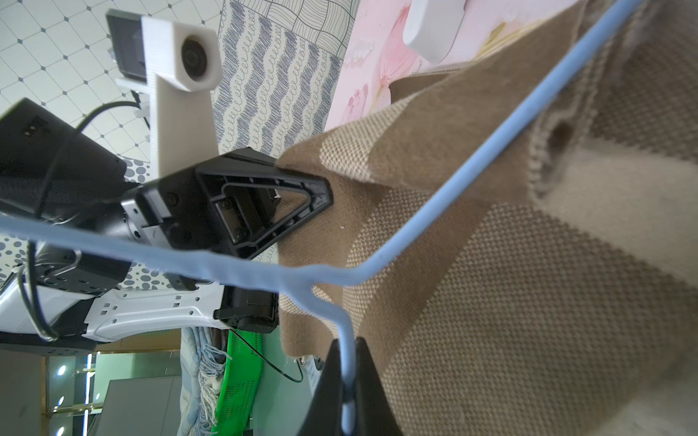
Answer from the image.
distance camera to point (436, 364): 11.3 centimeters
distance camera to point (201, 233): 15.8 centimeters
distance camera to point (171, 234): 14.0 centimeters
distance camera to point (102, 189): 17.0 centimeters
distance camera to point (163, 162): 14.7 centimeters
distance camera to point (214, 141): 17.6 centimeters
